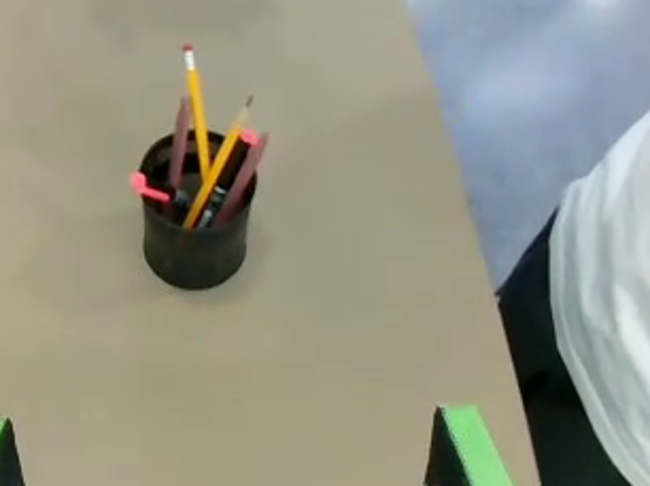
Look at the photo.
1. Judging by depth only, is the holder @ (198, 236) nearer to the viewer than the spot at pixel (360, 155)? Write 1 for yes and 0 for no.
1
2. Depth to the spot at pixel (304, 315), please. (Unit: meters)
0.60 m
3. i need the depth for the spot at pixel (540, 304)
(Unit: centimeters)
81 cm
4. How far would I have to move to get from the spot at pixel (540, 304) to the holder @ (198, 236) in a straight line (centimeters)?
44 cm
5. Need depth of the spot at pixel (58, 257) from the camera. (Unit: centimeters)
58 cm
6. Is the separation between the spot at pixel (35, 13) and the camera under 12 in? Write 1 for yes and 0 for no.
0
